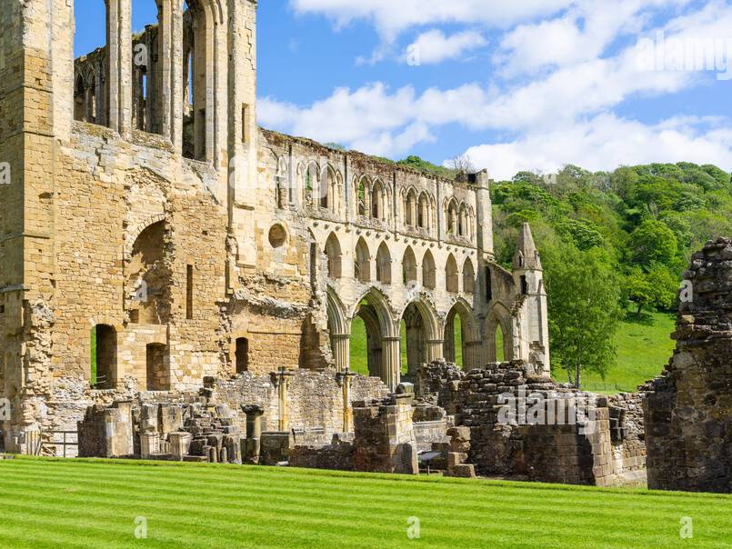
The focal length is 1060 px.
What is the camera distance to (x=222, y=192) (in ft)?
110

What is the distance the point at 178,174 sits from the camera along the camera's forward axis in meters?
32.1

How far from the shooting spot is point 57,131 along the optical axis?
93.5 feet

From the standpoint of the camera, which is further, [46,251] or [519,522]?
[46,251]

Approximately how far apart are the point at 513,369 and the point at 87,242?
1432cm

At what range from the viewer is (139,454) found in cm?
2216

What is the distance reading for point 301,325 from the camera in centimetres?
3581

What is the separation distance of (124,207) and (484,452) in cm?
1622

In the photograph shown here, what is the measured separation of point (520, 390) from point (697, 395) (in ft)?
13.2

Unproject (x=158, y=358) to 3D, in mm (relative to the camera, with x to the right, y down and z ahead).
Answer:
(-6096, 2481, 31051)

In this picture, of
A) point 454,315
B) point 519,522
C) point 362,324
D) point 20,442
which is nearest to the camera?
point 519,522

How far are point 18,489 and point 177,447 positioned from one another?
24.3 feet

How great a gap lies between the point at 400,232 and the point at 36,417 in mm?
28416

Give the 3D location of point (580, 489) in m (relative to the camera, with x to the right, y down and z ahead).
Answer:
(2.60, 2.61, 13.39)

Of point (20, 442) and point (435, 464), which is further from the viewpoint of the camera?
point (20, 442)

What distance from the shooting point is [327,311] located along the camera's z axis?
47682mm

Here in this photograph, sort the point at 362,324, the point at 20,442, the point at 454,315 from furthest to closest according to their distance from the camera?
the point at 362,324 > the point at 454,315 > the point at 20,442

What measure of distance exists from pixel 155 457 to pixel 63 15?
46.2ft

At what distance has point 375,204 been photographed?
5217cm

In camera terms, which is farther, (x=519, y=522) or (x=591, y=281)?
(x=591, y=281)

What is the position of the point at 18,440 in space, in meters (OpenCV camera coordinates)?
(-8.66, 4.15, 26.16)

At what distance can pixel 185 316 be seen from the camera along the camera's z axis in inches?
1249

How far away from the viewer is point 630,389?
6494 cm
